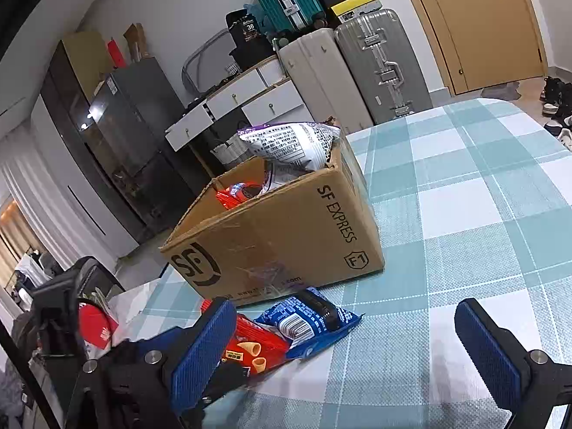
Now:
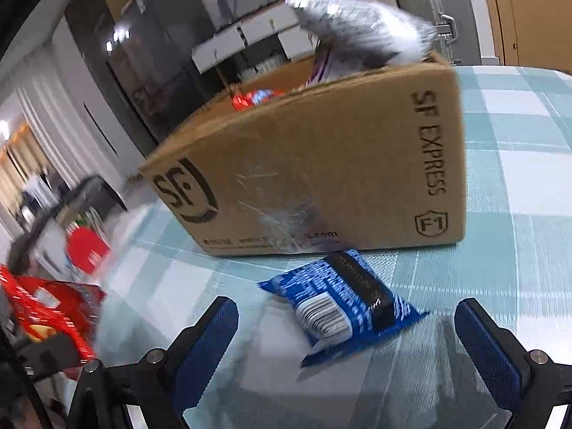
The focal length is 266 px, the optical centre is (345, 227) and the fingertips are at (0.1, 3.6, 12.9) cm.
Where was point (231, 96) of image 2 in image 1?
[214, 189]
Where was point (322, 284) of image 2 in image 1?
[292, 309]
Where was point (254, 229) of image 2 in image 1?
[246, 284]
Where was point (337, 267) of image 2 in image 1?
[301, 298]
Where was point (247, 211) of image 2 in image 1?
[240, 272]
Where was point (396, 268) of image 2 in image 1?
[344, 294]
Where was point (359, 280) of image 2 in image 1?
[314, 302]
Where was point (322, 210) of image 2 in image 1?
[287, 264]
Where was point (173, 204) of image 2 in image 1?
[187, 274]
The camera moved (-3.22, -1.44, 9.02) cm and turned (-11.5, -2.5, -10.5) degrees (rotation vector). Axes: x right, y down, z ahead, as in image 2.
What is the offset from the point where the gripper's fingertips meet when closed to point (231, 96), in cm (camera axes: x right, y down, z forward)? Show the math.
In image 1: (214, 189)
Lens distortion: too large to triangulate
Depth ~ 25.3 cm
Right of the camera ~ -12.9 cm
Down from the camera ~ -14.7 cm
Offset = (right, down, depth) - fingertips = (-12.9, -14.7, 25.3) - (0.1, 3.6, 12.9) = (-13.0, -18.3, 12.4) cm
Between the fingers? no
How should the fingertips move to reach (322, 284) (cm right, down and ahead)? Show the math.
In image 1: (292, 309)
Lens distortion: too large to triangulate
Depth ~ 14.5 cm
Right of the camera = (x - centre x) * depth / focal length = (322 - 345) * 14.5 / 266 = -1.3 cm
Down from the camera = (y - centre y) * depth / focal length = (284 - 227) * 14.5 / 266 = 3.1 cm
Offset = (right, down, depth) - fingertips = (-1.3, 3.1, 14.5) - (0.1, 3.6, 12.9) = (-1.4, -0.5, 1.6) cm
Between the fingers? no
